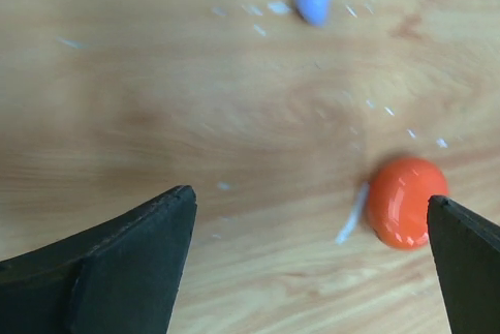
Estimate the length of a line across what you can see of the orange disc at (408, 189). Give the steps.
Actual size ≈ 4.7 cm
Edges: (386, 244), (421, 159)
Size in the image = √((421 - 386)² + (244 - 159)²) = 92 px
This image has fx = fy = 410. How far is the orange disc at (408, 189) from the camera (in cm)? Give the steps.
Distance from the camera = focal length · actual size / size in the image = 410 · 4.7 / 92 = 20.9 cm
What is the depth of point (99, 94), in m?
0.140
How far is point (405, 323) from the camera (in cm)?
24.5
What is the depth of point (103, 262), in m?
0.089
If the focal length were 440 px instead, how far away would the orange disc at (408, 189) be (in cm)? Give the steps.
Distance from the camera = focal length · actual size / size in the image = 440 · 4.7 / 92 = 22.5 cm
